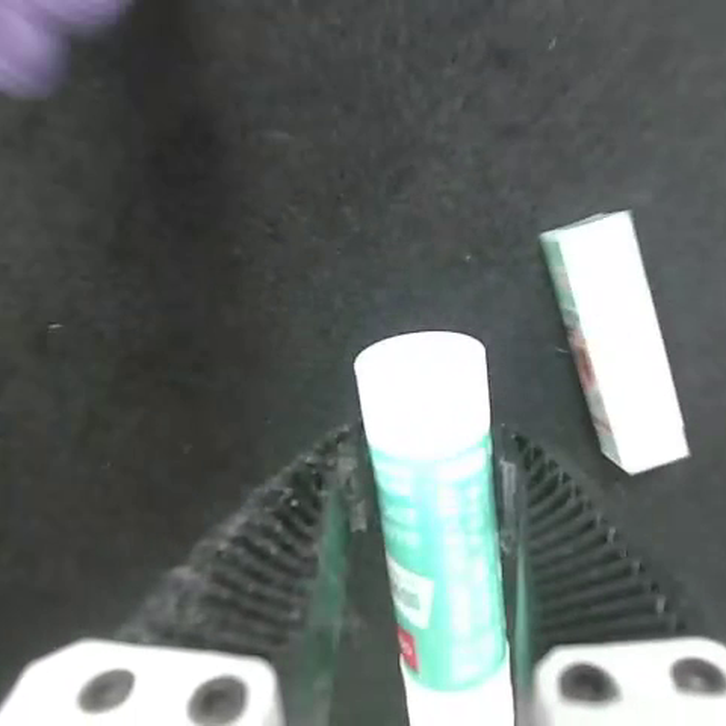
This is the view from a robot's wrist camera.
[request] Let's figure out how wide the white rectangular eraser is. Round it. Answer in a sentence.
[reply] The white rectangular eraser is approximately 1 inch in width.
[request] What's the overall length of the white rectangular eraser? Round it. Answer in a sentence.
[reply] The longest side of the white rectangular eraser is approximately 3 inches.
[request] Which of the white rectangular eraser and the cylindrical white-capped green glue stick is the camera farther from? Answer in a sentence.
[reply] Between the white rectangular eraser and the cylindrical white-capped green glue stick, the greater distance from the camera belongs to the white rectangular eraser.
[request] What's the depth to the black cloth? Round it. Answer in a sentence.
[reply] Measured from the camera, the black cloth is 7 inches away.
